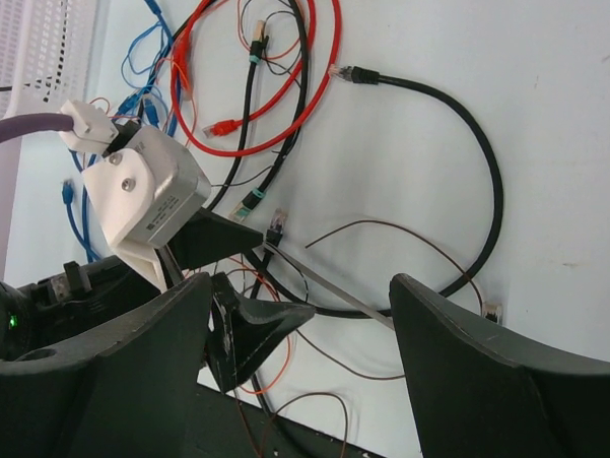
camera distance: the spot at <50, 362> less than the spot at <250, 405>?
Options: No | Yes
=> Yes
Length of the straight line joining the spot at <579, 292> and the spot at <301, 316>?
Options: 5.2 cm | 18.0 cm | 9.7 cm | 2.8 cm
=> 18.0 cm
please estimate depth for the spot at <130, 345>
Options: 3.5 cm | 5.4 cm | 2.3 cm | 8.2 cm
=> 8.2 cm
